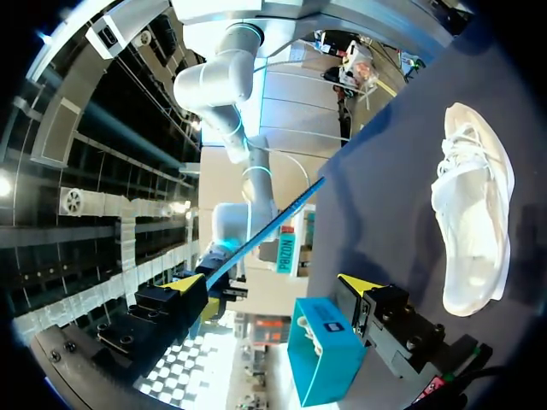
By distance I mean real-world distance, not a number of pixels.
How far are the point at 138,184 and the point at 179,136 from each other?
2.498 meters

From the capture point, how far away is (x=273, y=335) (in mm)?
3562

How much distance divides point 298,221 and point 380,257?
4.518 ft

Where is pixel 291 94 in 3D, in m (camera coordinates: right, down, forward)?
(0.283, -1.630, 2.183)

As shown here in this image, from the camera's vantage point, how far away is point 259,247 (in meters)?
1.866

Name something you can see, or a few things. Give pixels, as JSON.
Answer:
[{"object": "sneaker", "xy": [474, 214]}, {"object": "insole", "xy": [266, 229]}]

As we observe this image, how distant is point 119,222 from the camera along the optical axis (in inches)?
139.18

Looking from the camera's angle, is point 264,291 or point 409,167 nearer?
point 409,167

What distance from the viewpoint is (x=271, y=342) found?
11.574ft

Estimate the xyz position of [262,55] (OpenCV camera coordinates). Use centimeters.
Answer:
(-3.1, -52.6, 44.9)

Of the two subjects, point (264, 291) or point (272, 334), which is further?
point (272, 334)

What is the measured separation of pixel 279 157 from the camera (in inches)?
84.92

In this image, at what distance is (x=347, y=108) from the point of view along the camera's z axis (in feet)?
7.056

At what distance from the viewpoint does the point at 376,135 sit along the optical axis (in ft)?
1.446

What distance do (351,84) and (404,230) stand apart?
2.310 metres

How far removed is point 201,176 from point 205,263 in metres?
2.028

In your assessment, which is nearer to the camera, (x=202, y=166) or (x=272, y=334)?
(x=202, y=166)

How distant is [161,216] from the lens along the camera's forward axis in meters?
5.468
